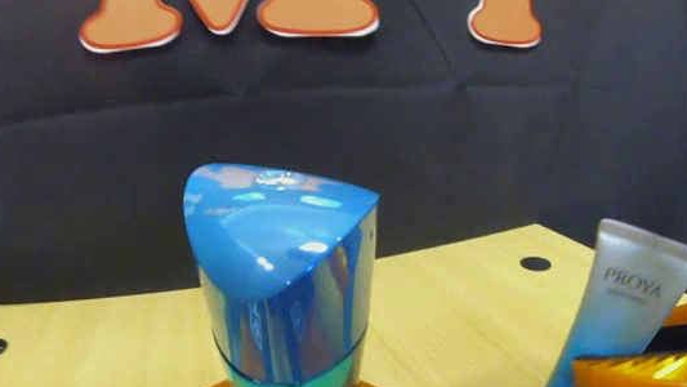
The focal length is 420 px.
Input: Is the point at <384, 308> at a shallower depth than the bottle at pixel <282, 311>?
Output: no
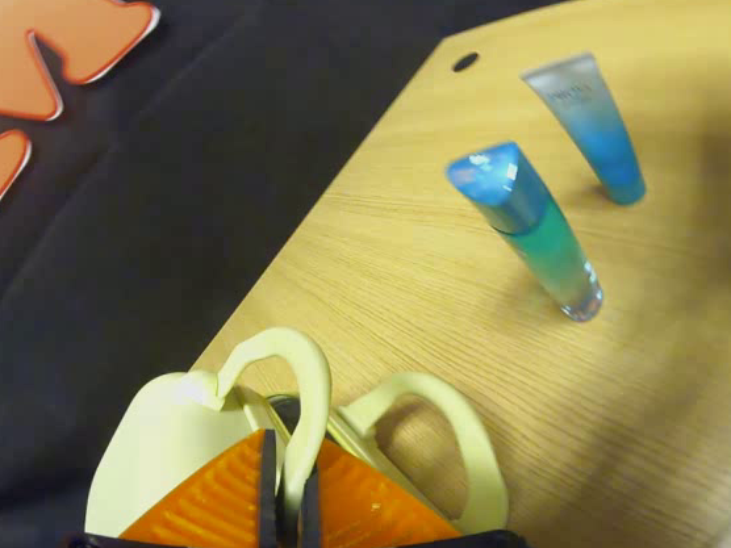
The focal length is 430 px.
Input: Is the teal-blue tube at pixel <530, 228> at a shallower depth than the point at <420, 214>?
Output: yes
